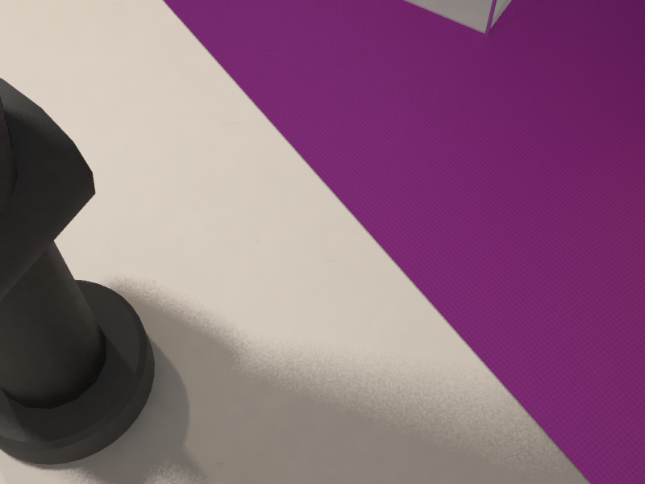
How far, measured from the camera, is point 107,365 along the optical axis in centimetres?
49.7

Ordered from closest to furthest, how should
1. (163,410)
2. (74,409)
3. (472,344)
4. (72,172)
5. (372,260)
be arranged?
(72,172) < (74,409) < (163,410) < (372,260) < (472,344)

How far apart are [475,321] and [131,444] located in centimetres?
118.7

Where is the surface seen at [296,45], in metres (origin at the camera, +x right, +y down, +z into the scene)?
(-0.068, -0.510, 2.040)

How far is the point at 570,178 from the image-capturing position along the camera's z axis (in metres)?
1.806

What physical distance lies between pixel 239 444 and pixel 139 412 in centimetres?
6.8

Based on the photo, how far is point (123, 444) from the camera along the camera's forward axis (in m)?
0.505

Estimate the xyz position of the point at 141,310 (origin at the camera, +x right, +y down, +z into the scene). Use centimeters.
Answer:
(-12.8, 4.8, 55.7)

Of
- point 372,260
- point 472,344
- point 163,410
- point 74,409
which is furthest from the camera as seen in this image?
point 472,344

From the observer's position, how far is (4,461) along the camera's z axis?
19.64 inches

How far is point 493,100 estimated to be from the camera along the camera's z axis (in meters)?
1.936

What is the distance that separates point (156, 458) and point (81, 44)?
1.273 ft

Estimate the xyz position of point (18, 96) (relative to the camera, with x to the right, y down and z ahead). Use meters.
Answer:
(-0.133, -0.064, 0.344)

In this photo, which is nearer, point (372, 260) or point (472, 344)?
point (372, 260)

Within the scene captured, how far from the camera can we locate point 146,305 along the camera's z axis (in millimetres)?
559

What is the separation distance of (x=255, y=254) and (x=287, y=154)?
97mm

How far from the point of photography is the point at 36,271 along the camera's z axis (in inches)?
15.18

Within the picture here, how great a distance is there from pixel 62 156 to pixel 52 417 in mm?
198

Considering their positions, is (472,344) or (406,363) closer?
(406,363)

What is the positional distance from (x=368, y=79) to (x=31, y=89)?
138.2 centimetres

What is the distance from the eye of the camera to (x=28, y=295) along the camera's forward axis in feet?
1.273

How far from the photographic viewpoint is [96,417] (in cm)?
47.8
